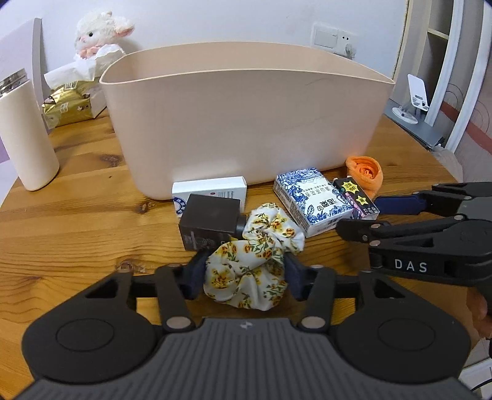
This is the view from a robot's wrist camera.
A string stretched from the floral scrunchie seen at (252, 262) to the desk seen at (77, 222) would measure 0.18 metres.
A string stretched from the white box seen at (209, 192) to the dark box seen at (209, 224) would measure 0.04 metres.
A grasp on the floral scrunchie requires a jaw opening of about 0.05 metres.
